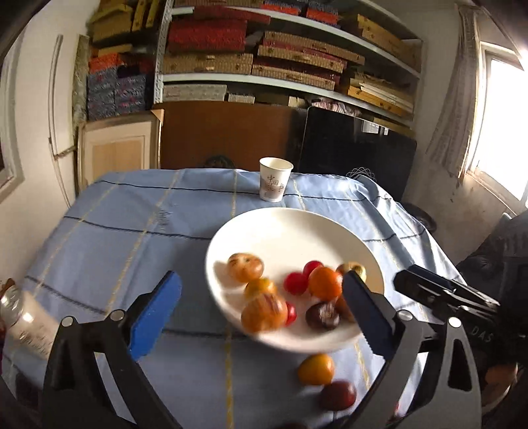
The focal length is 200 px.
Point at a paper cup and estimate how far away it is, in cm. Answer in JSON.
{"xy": [275, 180], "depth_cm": 42.0}
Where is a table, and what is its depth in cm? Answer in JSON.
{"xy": [132, 231], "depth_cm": 31.1}
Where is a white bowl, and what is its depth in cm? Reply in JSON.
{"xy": [290, 231], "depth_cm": 35.7}
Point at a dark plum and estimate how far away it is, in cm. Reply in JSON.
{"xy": [322, 316], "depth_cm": 20.5}
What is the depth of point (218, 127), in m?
1.11
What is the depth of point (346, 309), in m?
0.21
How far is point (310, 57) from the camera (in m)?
0.91
